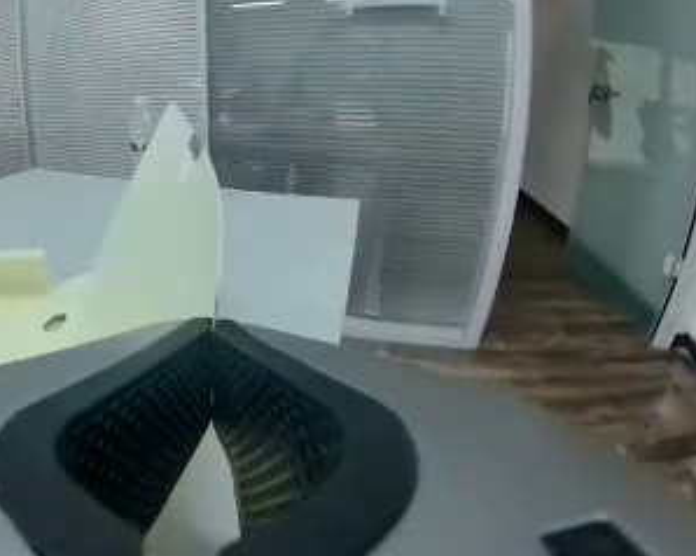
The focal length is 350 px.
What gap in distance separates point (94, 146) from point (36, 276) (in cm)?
128.5

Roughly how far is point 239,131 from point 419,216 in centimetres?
71.9

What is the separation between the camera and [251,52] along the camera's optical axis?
3.339ft

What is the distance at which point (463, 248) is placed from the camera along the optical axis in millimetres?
1350

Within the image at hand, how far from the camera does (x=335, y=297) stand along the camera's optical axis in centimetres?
45.0

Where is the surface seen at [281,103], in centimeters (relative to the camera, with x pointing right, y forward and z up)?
(-20.6, 111.0, 59.4)

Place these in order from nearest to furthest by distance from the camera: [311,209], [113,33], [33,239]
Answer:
1. [33,239]
2. [311,209]
3. [113,33]

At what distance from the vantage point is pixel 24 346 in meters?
0.271

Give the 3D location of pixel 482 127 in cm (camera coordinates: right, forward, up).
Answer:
(46.6, 112.9, 45.9)

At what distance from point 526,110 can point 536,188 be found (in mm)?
1715

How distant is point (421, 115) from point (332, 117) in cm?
29.7

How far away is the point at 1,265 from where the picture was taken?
28.8cm

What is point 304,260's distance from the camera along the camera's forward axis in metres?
0.523

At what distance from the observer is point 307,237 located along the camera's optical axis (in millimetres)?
590

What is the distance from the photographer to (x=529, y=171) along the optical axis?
104.45 inches

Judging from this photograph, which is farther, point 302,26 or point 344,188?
point 344,188

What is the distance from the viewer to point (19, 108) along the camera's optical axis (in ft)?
3.622

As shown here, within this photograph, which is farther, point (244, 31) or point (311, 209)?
point (244, 31)

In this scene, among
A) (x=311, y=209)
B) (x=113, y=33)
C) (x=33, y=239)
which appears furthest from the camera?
(x=113, y=33)

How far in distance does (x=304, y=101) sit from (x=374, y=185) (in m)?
0.384

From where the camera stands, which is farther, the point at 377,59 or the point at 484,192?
the point at 484,192

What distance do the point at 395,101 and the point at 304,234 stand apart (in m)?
0.741

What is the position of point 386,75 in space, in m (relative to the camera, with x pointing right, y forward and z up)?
(0.160, 1.053, 0.633)
